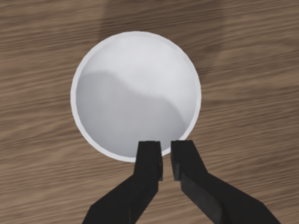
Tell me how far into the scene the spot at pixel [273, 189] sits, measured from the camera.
Around 21.8 centimeters.

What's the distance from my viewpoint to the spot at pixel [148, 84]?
Around 18.3 centimeters.

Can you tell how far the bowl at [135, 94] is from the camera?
Around 18.3 centimeters.

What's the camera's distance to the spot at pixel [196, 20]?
Around 18.5 centimeters.

